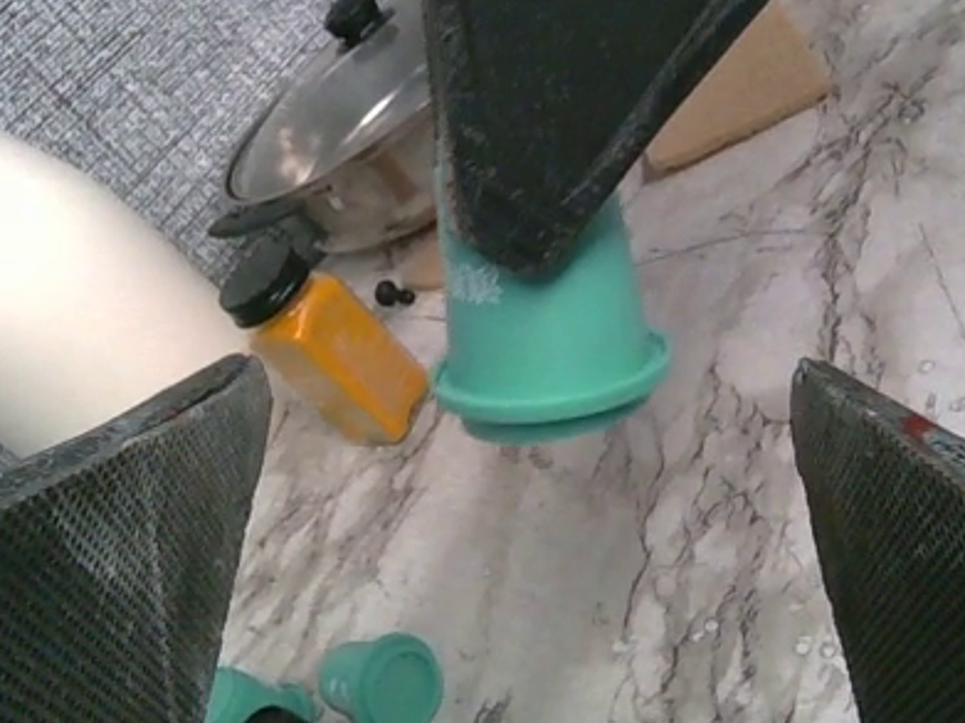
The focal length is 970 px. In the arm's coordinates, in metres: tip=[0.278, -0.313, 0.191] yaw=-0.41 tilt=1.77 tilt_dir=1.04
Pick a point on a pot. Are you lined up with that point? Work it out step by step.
Pot: at (364, 191)
Where the gripper would land if it went straight down: (494, 378)
Offset right in the picture ≈ -0.178 m
Offset up in the picture ≈ 0.354 m
Picture right, in the arm's axes = (cos(yaw), sin(yaw)) = (cos(-0.41), sin(-0.41)) = (0.917, -0.399)
Picture up, in the arm's axes = (-sin(yaw), cos(yaw)) = (0.399, 0.917)
Move = offset right × picture right + offset up × picture up = -0.178 × (0.917, -0.399) + 0.354 × (0.399, 0.917) = (-0.022, 0.396) m
Goal = tip + move = (0.278, -0.313) + (-0.022, 0.396) = (0.256, 0.083) m
Distance to move = √((-0.022)² + 0.396²) = 0.397 m
Lined up (within 0.02 m)? 0.397 ≥ 0.02, so no
